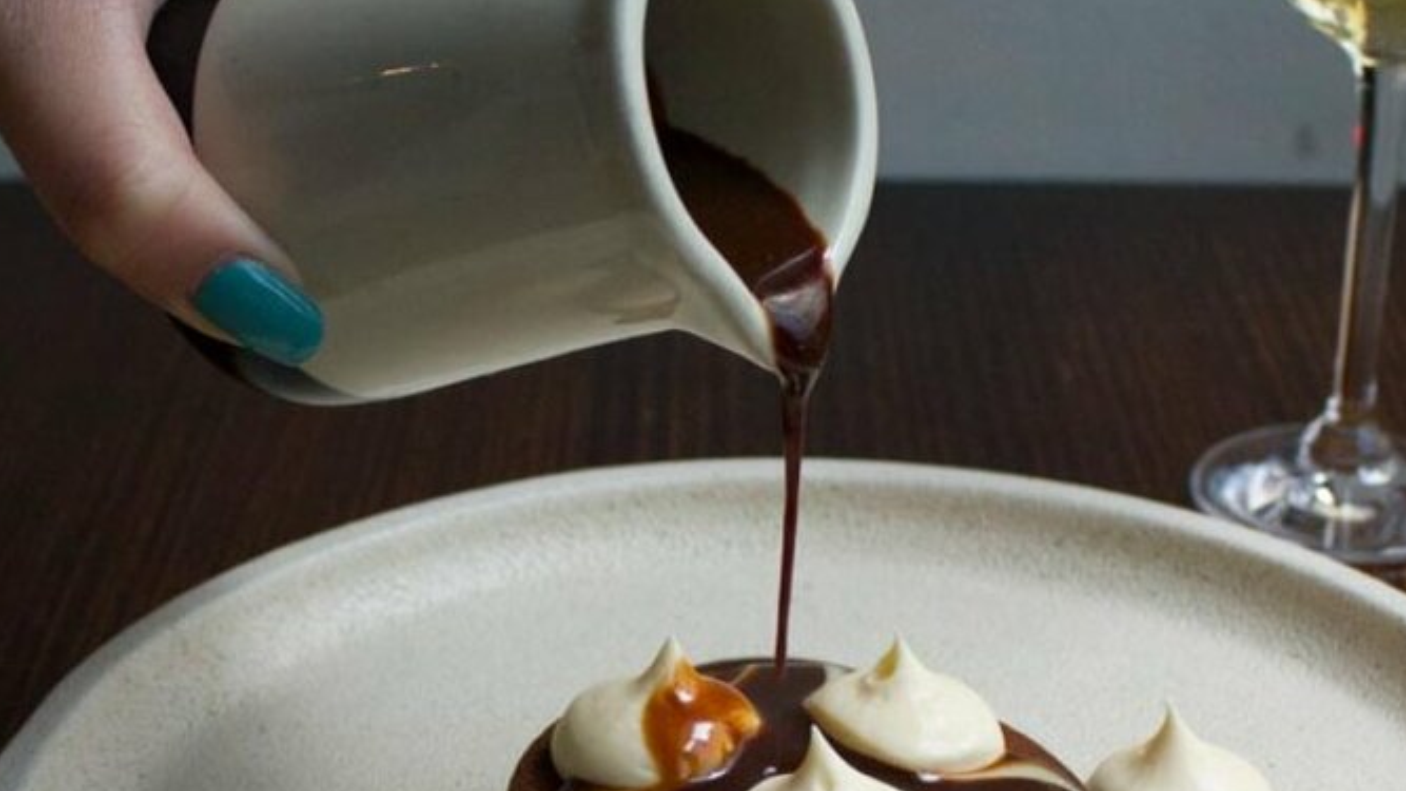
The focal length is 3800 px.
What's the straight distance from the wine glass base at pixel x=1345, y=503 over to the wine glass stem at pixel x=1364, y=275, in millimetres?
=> About 49 mm.
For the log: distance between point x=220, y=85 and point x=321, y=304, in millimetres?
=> About 36 mm.
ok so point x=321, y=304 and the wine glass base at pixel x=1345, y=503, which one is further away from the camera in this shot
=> The wine glass base at pixel x=1345, y=503.
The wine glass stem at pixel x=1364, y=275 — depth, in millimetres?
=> About 808 mm.
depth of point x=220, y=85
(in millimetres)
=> About 570 mm.
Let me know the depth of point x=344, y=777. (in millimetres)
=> About 681 mm.
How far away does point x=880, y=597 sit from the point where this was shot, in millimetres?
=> About 738 mm.
